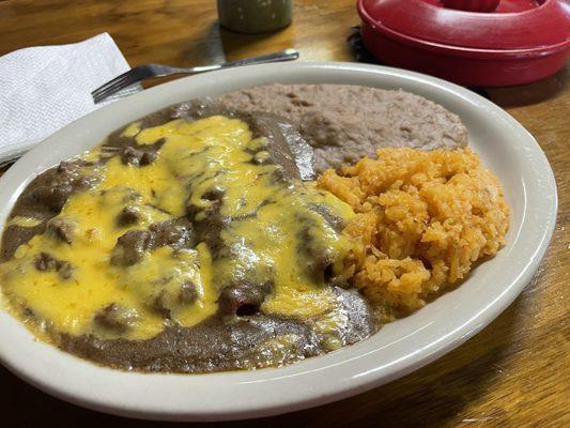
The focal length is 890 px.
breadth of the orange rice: 10 cm
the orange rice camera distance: 53 cm
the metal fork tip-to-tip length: 17 cm
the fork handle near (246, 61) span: 11 cm
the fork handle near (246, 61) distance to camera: 75 cm
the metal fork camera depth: 75 cm
